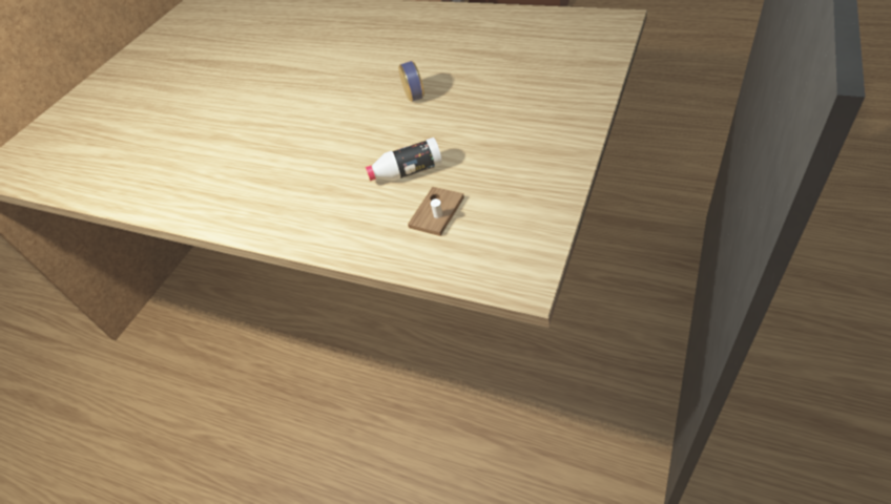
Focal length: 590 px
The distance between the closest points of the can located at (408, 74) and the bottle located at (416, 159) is 0.175 m.
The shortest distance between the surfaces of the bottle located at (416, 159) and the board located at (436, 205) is 0.049 m.
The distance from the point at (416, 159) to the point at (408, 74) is 0.252 m.
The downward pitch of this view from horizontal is 48°.
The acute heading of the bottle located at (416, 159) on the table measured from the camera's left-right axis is 18°.
